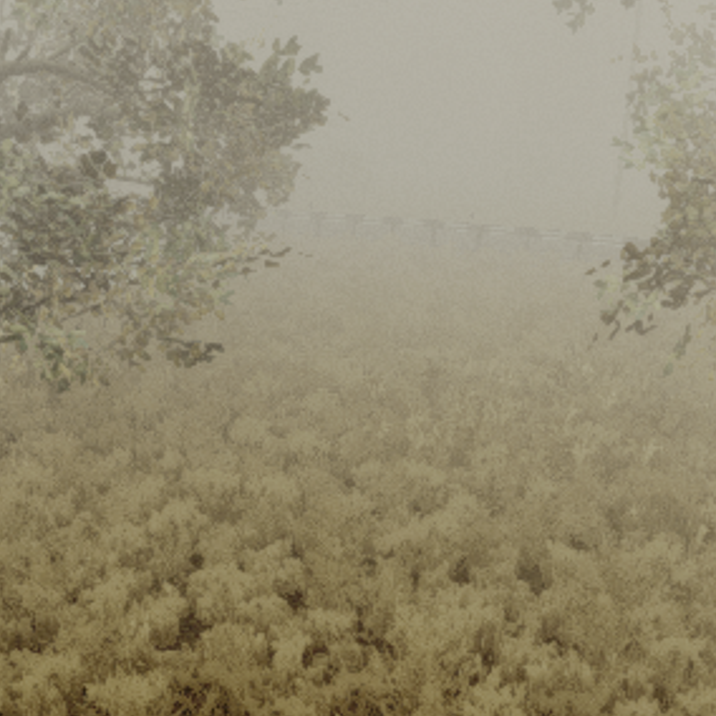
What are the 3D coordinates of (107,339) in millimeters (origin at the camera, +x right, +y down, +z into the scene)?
(-4769, -228, 15817)

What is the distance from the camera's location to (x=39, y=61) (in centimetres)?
1260

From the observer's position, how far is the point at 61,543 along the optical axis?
790 centimetres

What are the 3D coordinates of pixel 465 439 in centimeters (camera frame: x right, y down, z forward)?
(135, 109, 1009)

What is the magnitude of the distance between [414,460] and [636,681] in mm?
3872

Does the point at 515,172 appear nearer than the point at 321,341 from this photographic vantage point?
No

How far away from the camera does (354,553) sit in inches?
316

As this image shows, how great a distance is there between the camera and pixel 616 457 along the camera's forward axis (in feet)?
33.8

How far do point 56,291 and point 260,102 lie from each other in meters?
3.81

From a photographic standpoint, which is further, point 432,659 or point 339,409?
point 339,409

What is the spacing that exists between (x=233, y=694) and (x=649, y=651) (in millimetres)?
3241

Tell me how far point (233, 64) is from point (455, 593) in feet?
23.2

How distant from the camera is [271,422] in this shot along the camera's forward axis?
11.9 meters

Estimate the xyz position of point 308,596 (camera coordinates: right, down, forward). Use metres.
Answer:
(-0.44, 2.16, 6.98)

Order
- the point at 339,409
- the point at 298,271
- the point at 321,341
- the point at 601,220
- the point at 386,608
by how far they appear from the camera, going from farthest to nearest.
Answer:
the point at 601,220 > the point at 298,271 > the point at 321,341 > the point at 339,409 > the point at 386,608

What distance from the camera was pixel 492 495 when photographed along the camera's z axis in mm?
9485

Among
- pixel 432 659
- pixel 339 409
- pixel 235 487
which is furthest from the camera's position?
pixel 339 409

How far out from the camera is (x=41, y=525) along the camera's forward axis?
8.44m

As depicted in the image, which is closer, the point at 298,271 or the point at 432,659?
the point at 432,659

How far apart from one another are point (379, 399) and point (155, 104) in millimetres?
4885

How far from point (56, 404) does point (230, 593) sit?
654 cm

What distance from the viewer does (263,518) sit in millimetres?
8503
